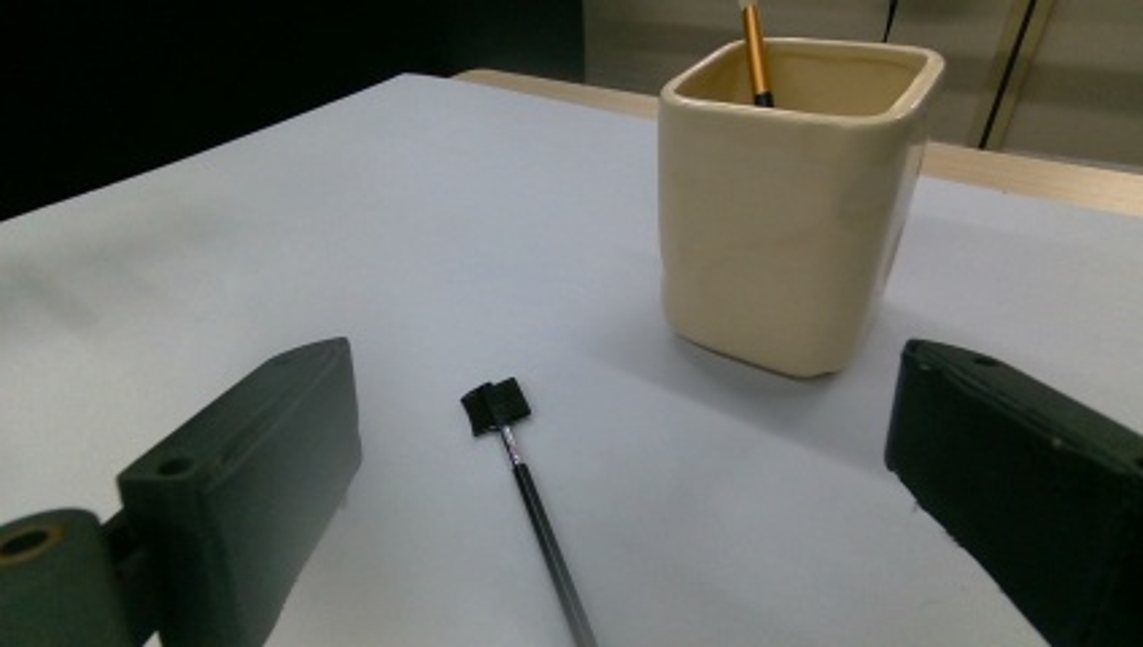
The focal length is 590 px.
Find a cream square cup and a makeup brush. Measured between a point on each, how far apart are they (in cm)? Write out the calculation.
Cream square cup: pixel (788, 179), depth ≈ 18.4 cm
Makeup brush: pixel (756, 76), depth ≈ 23.3 cm
Difference across the image ≈ 5.3 cm
Depth difference = 23.3 - 18.4 = 4.9 cm
Straight-line distance = √(difference across the image² + depth difference²) = √(5.3² + 4.9²) = 7.2 cm
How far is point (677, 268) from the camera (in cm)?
23.5
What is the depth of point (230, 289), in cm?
34.2
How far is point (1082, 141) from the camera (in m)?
1.164
